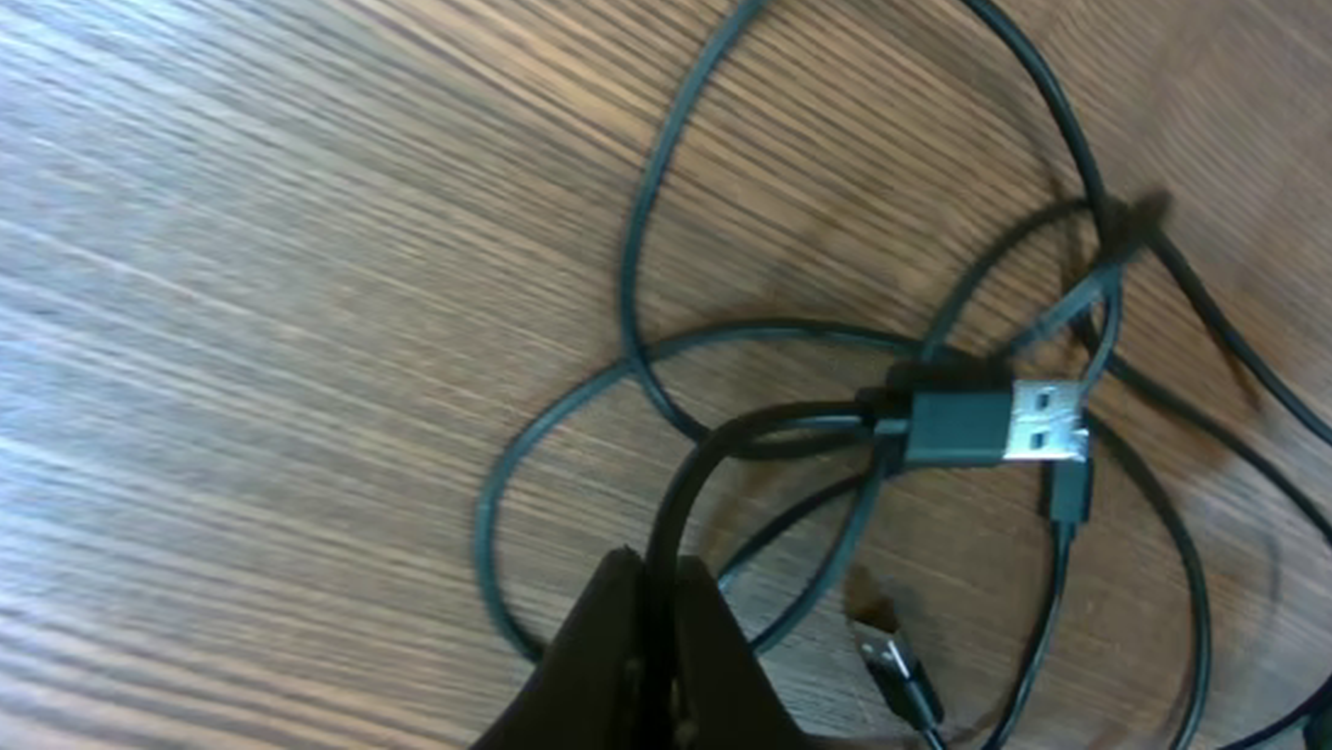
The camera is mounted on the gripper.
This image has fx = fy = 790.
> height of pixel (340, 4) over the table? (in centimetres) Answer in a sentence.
Its height is 0.0 cm.
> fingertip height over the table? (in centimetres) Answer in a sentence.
The tips are 6.7 cm up.
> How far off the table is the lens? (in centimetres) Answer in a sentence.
It's 15.1 cm up.
